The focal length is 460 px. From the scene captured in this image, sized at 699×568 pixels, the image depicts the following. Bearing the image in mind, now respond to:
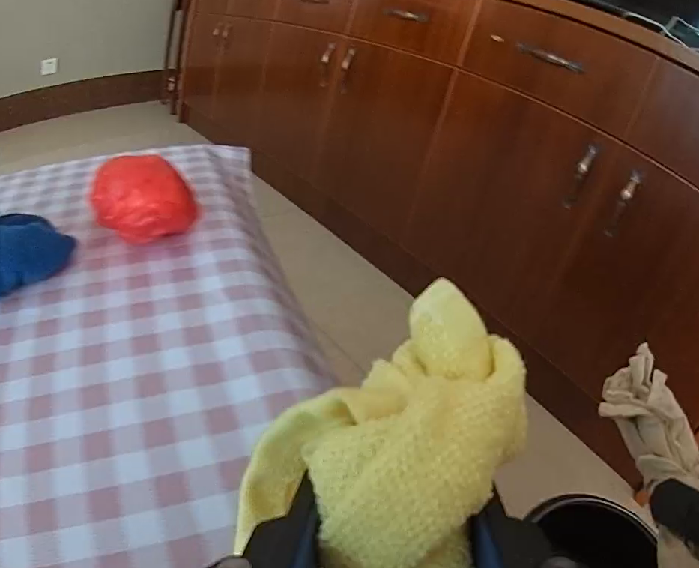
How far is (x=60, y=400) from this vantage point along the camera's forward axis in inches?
7.18

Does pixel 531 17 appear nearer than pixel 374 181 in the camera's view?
Yes

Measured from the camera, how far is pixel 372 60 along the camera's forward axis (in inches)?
41.03

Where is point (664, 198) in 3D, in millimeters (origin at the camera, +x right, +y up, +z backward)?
(501, 163, -609)

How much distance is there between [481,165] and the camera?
0.884 metres

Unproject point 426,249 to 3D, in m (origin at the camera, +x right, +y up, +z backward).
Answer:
(0.177, 0.083, -1.055)

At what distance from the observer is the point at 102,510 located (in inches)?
5.67

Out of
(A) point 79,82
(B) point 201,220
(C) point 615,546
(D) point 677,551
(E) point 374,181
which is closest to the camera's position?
(D) point 677,551

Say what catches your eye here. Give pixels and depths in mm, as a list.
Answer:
- yellow towel [422, 449]: 92 mm
- red bag [141, 209]: 264 mm
- table [33, 396]: 181 mm

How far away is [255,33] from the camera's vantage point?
4.602ft

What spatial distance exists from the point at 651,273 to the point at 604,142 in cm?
23.7

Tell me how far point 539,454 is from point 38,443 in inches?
33.22

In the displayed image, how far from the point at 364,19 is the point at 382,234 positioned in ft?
1.875

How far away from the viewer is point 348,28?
107.7 centimetres

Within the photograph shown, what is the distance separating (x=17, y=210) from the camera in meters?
0.322

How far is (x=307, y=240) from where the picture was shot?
127.5 centimetres

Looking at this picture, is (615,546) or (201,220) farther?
(615,546)

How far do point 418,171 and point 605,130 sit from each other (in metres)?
0.446
